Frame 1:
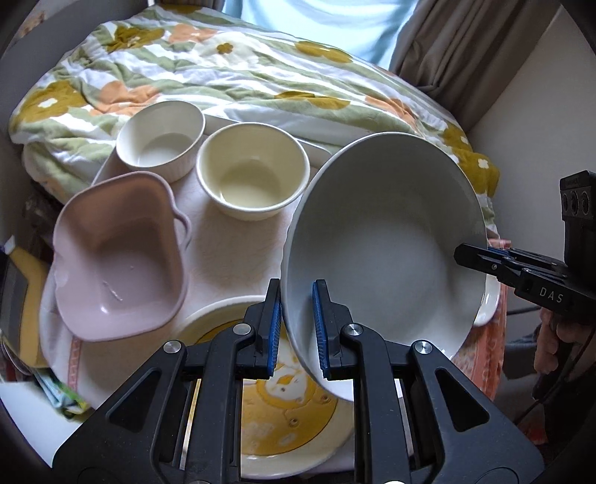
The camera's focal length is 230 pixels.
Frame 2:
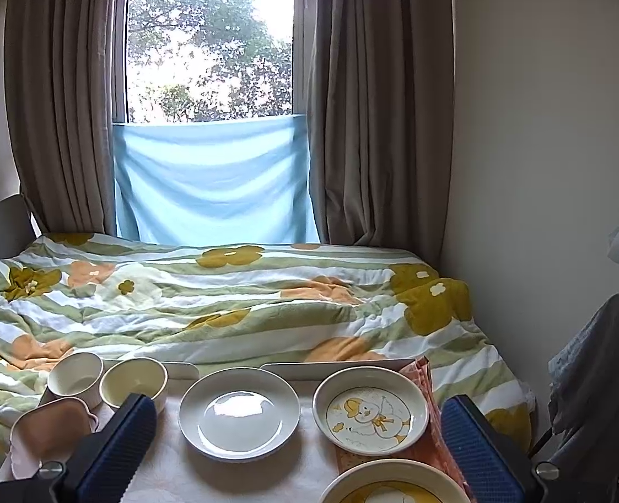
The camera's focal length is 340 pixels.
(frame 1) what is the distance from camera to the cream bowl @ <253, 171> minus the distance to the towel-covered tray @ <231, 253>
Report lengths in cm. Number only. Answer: 3.9
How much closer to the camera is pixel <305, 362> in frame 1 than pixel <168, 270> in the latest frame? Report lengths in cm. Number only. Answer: 105.8
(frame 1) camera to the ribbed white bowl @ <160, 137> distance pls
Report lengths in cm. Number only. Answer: 24.6
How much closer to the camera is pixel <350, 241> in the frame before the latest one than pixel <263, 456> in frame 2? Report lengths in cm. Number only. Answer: 21.7
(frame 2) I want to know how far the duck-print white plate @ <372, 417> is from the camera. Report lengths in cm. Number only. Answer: 43.7
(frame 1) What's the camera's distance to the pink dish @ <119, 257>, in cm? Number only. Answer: 19.1
